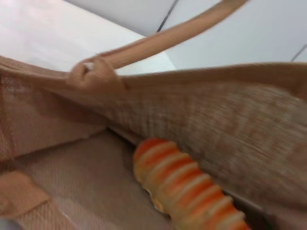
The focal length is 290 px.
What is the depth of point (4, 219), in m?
0.209
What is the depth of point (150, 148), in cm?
27.0
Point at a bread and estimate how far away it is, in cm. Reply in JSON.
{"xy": [187, 187], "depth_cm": 25.6}
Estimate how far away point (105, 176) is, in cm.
26.7
